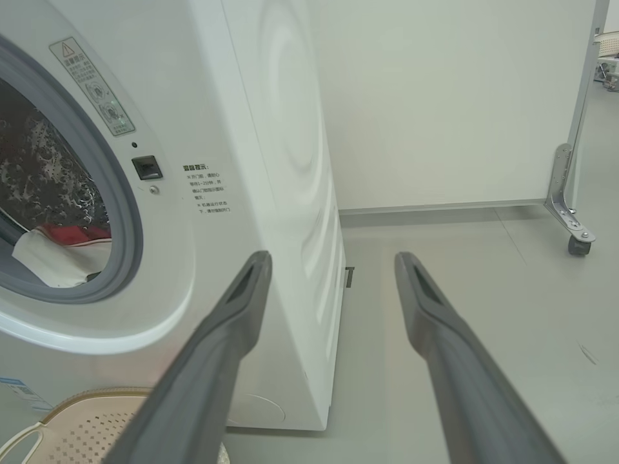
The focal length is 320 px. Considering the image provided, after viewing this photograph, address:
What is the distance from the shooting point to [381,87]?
805mm

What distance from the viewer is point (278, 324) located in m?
0.36

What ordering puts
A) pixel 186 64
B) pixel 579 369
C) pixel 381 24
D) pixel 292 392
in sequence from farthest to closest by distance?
pixel 381 24
pixel 579 369
pixel 292 392
pixel 186 64

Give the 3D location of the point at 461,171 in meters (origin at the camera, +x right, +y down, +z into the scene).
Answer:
(0.418, -0.170, 0.877)

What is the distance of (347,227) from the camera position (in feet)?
3.56

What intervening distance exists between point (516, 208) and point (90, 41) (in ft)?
3.70

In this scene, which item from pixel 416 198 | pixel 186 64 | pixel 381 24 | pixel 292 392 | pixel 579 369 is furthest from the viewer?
pixel 416 198

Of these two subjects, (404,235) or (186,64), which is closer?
(186,64)

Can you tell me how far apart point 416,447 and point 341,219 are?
742 millimetres

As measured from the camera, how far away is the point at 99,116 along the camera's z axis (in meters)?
0.28

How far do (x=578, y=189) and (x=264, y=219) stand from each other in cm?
121.3

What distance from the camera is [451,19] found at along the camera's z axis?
2.336ft

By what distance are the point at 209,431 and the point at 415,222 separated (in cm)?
104.7

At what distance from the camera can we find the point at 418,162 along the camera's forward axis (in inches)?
34.78

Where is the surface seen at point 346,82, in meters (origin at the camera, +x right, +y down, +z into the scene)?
(0.090, -0.374, 0.811)

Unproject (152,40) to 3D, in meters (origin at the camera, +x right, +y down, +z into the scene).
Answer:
(-0.108, -0.131, 0.226)

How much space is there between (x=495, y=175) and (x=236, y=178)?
2.743ft

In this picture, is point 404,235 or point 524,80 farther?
point 404,235

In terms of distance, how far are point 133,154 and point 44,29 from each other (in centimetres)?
10.6

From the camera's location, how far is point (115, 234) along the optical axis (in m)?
0.34

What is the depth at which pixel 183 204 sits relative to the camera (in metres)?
0.29

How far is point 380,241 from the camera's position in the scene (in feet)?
3.23

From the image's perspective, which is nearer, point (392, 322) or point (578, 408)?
point (578, 408)
